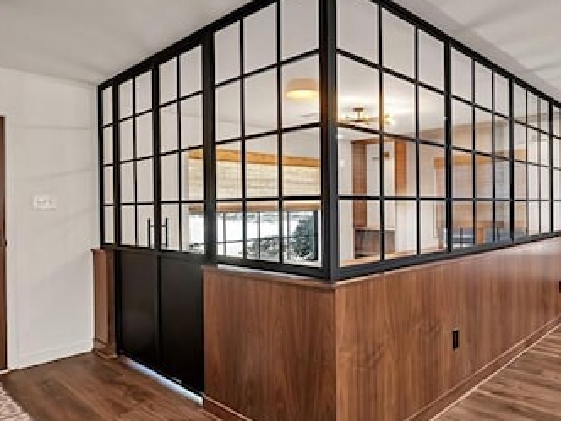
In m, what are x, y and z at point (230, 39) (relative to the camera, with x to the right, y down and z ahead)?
(-0.29, -1.06, 3.08)

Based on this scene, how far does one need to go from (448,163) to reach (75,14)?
2416 millimetres

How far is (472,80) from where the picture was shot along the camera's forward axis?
3.49m

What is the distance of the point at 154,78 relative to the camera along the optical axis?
365 cm

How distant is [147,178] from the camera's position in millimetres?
4133

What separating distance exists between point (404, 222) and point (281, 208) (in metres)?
4.81

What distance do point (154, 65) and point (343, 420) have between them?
2.81 m

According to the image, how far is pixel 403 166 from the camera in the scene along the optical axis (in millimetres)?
6992

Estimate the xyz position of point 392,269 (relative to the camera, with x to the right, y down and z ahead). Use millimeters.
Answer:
(625, 329, 2489)

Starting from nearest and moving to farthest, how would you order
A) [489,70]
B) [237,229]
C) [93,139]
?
[489,70] < [93,139] < [237,229]

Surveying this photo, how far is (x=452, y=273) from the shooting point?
2847 millimetres

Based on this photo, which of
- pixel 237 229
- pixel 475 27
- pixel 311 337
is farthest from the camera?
pixel 237 229

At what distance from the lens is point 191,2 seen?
107 inches

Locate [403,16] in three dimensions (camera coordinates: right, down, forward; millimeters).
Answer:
(701, -1081, 2655)

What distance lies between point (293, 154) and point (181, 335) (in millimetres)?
2818

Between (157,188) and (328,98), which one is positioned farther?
(157,188)

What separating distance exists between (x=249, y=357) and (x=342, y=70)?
2392 mm

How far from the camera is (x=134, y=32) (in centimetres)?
319

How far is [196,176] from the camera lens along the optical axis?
5488 millimetres

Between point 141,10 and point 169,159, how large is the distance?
1625 mm

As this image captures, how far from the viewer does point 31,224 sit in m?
4.05

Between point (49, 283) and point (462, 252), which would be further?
point (49, 283)

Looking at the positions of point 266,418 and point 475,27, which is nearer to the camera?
point 266,418
